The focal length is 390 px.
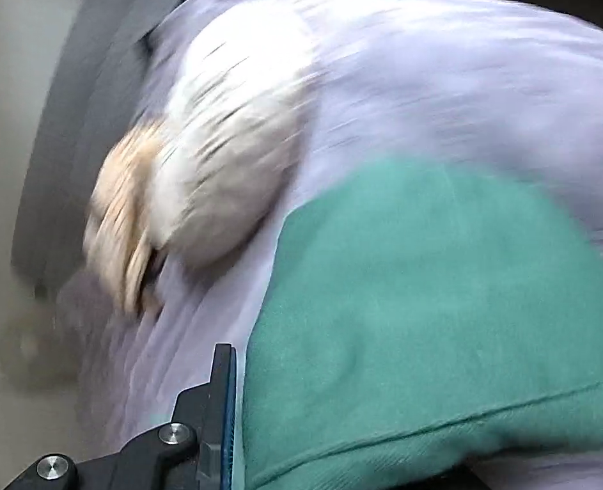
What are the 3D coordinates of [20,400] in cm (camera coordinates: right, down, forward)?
(-165.4, 94.6, 179.9)

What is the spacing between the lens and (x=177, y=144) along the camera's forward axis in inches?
19.00

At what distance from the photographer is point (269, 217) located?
456 mm

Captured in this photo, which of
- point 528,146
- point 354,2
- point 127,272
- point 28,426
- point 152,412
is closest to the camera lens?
point 528,146

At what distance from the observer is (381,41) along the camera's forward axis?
322 millimetres

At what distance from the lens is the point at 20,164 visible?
5.062ft

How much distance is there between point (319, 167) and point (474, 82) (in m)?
0.18

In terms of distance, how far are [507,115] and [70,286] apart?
1.93 m

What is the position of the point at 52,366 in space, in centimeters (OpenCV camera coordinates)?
(-150.0, 74.8, 199.1)

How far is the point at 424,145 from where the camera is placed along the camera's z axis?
25.5cm

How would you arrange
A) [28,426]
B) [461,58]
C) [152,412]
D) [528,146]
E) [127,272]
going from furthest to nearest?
[28,426] → [127,272] → [152,412] → [461,58] → [528,146]

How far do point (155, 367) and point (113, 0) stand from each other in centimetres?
147.0

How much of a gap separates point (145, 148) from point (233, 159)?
397 mm

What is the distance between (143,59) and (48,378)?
6.336 ft

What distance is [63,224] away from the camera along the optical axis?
1655 mm

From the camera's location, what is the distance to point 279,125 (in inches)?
15.91

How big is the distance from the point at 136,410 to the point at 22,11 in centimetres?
173.8

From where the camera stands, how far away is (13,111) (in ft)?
4.64

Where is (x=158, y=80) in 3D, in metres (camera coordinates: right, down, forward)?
(-0.481, -0.582, 1.237)

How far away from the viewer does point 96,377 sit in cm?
120.2

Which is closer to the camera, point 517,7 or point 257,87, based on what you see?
point 517,7

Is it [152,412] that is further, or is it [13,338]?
[13,338]

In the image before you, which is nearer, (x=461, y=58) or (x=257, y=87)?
(x=461, y=58)
